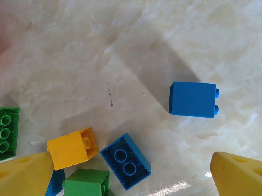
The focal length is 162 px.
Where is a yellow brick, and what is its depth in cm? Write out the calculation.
Location: (71, 148)
Endpoints: (67, 133), (77, 163)
Apparent span = sqrt((77 - 67)^2 + (163 - 133)^2) = 32 px
Real span ≈ 3.2 cm
Distance from the camera = focal length * real span / apparent span = 162 * 3.2 / 32 = 16.2 cm
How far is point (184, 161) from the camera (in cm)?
17.7
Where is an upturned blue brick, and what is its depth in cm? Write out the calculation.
Location: (124, 161)
Endpoints: (113, 142), (140, 181)
Apparent span = sqrt((140 - 113)^2 + (181 - 142)^2) = 47 px
Real span ≈ 4.8 cm
Distance from the camera = focal length * real span / apparent span = 162 * 4.8 / 47 = 16.5 cm
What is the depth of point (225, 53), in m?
0.177
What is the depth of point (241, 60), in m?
0.174
